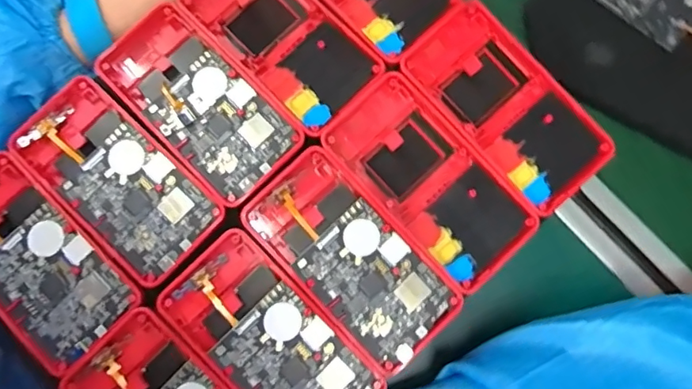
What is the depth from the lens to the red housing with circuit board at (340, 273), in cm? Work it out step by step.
Edge pixels: (275, 178), (431, 340)
Physical span parallel to the image plane ≈ 12.4 cm
Apparent span = √((431 - 275)² + (340 - 178)²) = 225 px
Focal length ≈ 530 px
Distance = focal length · physical span / apparent span = 530 · 12.4 / 225 = 29.2 cm
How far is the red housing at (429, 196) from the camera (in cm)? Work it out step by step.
Edge pixels: (356, 98), (509, 259)
Physical span parallel to the image plane ≈ 12.8 cm
Apparent span = √((509 - 356)² + (259 - 98)²) = 222 px
Distance = focal length · physical span / apparent span = 530 · 12.8 / 222 = 30.6 cm
